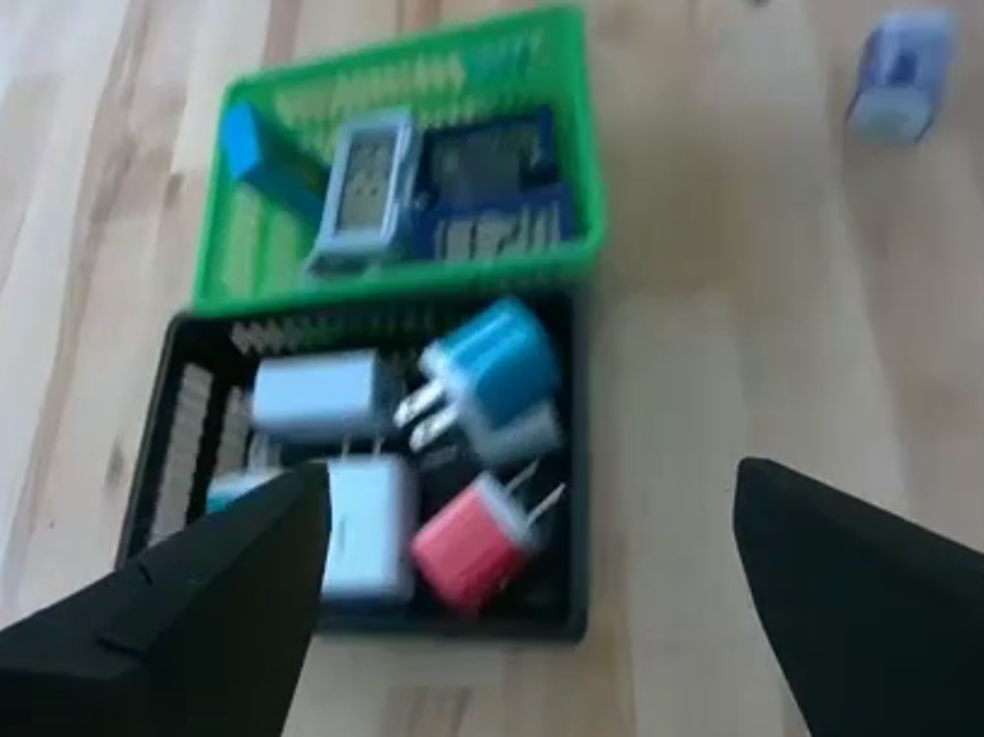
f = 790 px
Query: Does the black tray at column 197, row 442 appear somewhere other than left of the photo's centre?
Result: No
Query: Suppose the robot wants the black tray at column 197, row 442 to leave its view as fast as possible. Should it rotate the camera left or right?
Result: Right
